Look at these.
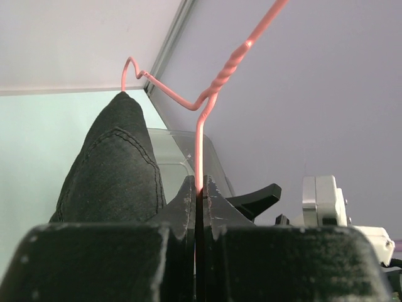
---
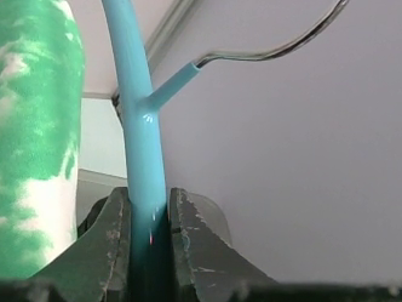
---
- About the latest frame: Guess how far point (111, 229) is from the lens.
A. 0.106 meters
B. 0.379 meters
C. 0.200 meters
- A. 0.106 meters
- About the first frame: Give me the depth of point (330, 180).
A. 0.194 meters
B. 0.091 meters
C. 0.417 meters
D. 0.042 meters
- A. 0.194 meters
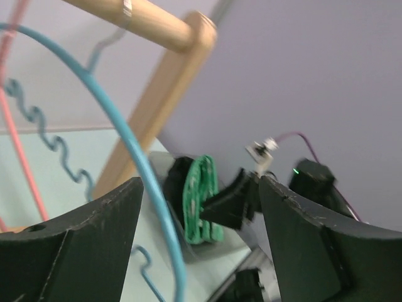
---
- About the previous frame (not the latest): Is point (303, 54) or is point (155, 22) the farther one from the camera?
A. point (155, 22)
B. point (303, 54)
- A. point (155, 22)
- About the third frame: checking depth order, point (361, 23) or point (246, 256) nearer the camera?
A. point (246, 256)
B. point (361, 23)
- B. point (361, 23)
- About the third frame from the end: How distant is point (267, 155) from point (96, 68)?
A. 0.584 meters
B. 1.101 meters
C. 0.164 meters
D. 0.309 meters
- A. 0.584 meters
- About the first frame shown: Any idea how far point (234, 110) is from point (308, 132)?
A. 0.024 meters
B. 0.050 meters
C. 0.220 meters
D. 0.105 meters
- C. 0.220 meters
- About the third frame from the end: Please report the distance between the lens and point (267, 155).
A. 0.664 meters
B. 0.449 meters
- A. 0.664 meters
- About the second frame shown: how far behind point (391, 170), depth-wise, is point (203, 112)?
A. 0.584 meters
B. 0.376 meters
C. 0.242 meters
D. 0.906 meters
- C. 0.242 meters
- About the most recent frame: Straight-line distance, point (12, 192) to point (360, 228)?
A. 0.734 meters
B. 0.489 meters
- A. 0.734 meters
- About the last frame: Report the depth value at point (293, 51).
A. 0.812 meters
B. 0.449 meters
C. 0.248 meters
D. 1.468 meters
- A. 0.812 meters
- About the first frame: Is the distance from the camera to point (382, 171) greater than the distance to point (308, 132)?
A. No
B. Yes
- A. No
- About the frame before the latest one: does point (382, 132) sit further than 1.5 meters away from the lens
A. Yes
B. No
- B. No
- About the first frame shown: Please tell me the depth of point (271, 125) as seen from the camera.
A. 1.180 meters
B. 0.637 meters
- B. 0.637 meters
